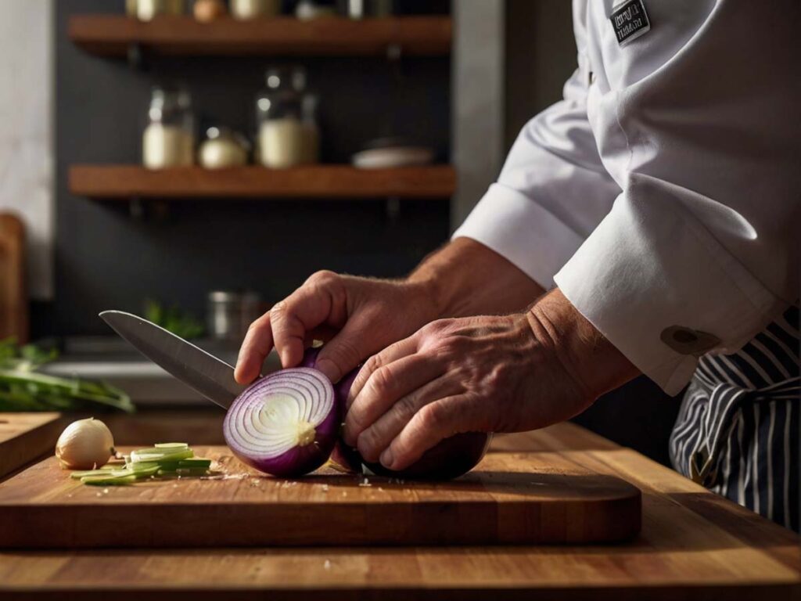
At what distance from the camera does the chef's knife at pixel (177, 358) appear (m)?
1.11m.
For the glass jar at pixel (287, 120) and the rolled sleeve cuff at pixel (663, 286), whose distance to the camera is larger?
The glass jar.
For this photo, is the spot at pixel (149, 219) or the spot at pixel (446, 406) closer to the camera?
The spot at pixel (446, 406).
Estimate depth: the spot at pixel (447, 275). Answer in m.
1.24m.
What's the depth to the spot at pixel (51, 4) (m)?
2.67m.
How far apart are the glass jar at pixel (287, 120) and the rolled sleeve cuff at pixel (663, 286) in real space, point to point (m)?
1.60m.
